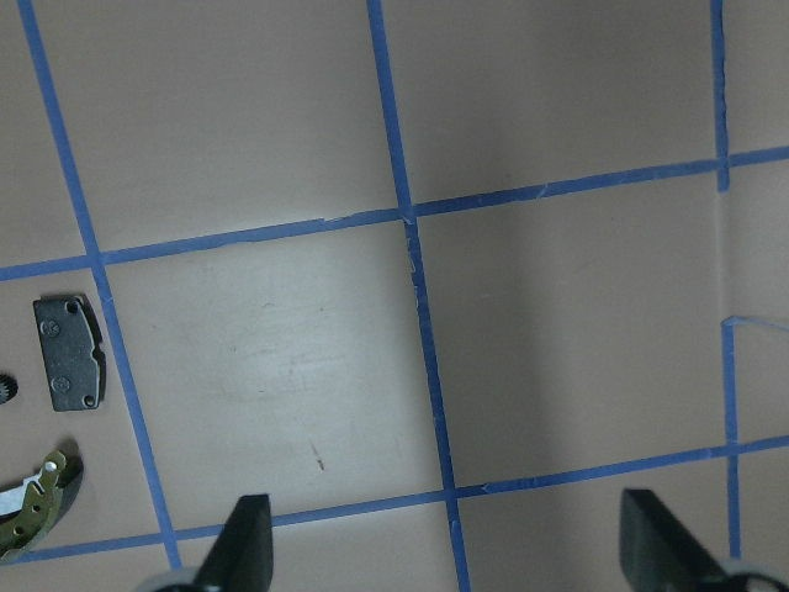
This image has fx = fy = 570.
With respect to the gripper, is the small black gear located on the left or on the right? Use a full sentence. Relative to my fingers, the small black gear is on my left.
What's the forward offset of the small black gear from the fingertips along the tool axis? In mm, please. Use a full sentence. Counting only the direction the gripper points, the small black gear is ahead of the jaw tips by 282 mm.
